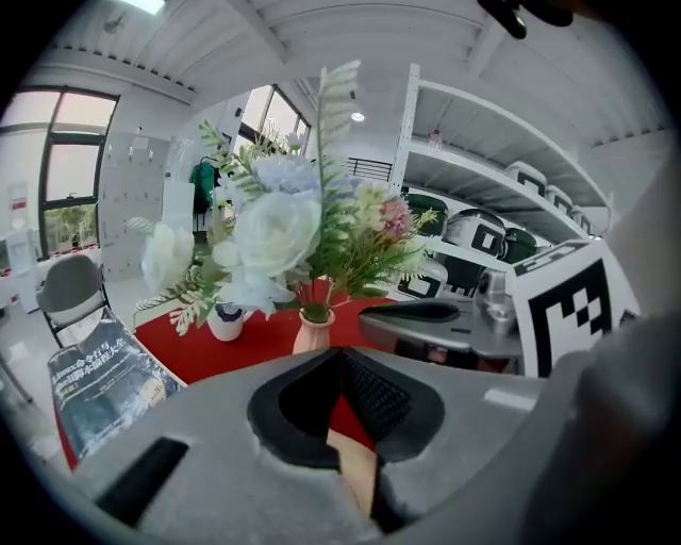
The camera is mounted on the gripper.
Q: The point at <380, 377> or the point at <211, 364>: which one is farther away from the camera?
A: the point at <211, 364>
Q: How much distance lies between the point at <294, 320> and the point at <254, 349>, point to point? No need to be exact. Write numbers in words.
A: twelve centimetres
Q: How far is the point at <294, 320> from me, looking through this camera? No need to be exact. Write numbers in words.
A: thirty-eight centimetres
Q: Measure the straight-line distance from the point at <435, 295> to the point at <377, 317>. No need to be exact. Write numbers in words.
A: ninety-two centimetres
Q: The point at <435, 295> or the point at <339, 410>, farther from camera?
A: the point at <435, 295>
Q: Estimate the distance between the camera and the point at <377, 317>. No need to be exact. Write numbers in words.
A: thirteen centimetres
